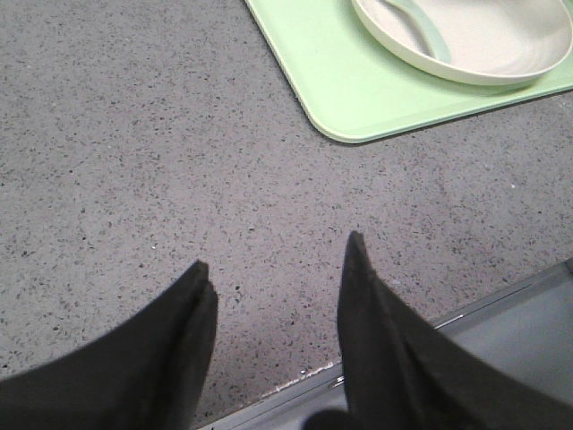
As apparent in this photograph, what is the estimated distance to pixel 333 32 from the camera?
41.2 centimetres

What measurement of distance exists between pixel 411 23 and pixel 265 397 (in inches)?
14.28

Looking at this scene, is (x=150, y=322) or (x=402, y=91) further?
(x=402, y=91)

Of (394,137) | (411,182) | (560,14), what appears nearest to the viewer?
(411,182)

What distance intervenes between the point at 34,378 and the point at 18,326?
0.213 metres

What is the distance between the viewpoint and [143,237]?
28.1cm

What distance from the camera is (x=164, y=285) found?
266mm

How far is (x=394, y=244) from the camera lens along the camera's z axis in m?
0.304

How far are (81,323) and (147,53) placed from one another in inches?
8.77

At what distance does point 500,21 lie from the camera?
457mm

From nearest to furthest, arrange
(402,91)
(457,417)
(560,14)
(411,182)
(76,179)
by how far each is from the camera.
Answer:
(457,417) → (76,179) → (411,182) → (402,91) → (560,14)

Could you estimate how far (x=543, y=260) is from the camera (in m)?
0.316

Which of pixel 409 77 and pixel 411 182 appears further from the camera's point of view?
pixel 409 77

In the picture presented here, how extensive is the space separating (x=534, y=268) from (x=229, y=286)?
21.3cm

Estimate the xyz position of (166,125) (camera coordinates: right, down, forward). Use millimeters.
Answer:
(-90, -52, 329)

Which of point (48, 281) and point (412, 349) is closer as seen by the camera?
point (412, 349)

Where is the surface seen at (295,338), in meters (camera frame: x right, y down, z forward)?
(0.005, 0.085, 0.261)

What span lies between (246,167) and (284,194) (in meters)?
0.035

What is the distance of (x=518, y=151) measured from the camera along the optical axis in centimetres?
36.9

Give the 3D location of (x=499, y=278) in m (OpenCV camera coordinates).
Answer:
(0.145, 0.057, 0.302)

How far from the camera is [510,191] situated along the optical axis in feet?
1.132

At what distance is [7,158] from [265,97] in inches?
7.44

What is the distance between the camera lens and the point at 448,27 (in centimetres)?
44.0
